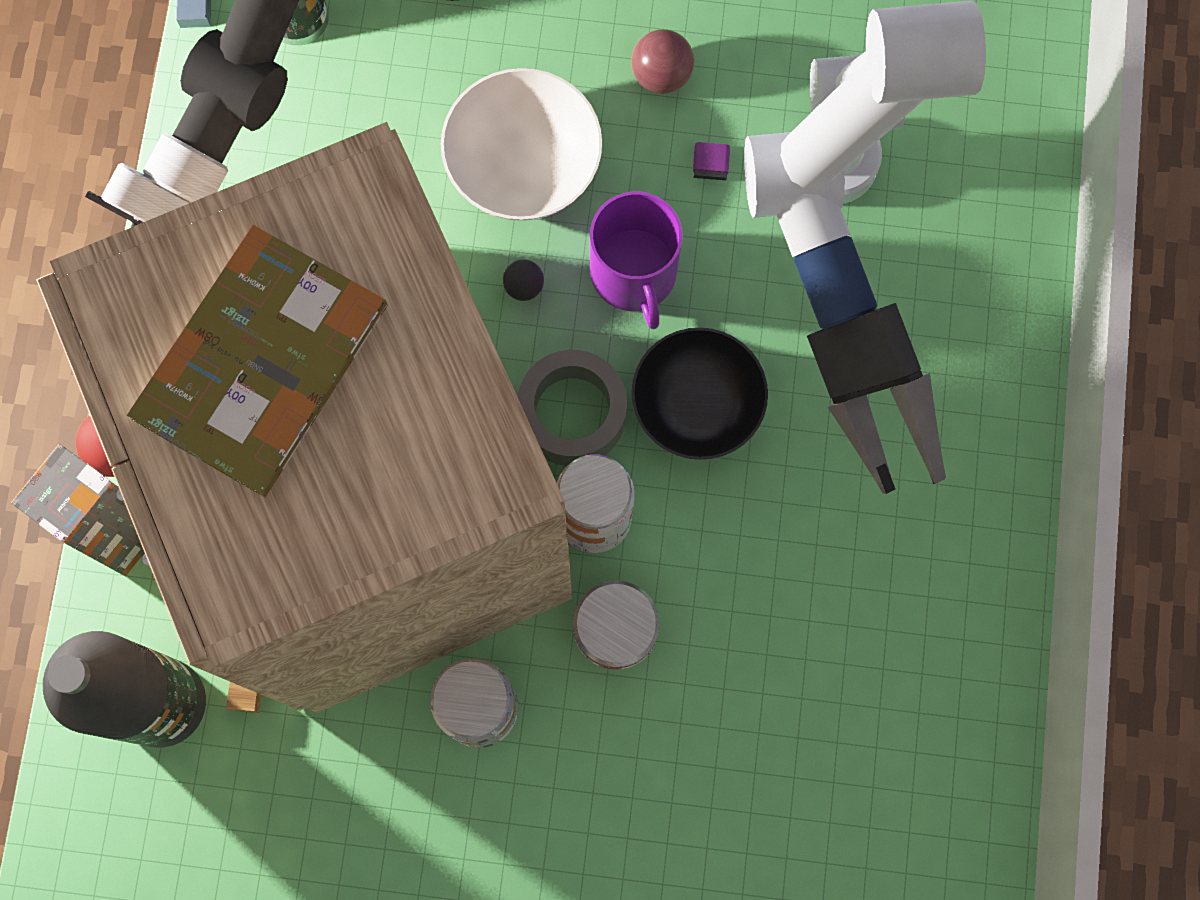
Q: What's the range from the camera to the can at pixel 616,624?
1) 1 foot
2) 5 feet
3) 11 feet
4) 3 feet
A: 2)
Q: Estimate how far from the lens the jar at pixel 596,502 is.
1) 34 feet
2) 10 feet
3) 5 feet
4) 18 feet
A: 3)
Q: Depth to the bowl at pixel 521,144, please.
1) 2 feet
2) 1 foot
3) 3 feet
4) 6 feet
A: 4)
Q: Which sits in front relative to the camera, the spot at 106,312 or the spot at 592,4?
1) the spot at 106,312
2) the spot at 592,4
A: 1)
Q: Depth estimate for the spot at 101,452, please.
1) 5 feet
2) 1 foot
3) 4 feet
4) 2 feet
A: 1)
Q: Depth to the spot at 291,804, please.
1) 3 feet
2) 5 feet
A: 2)
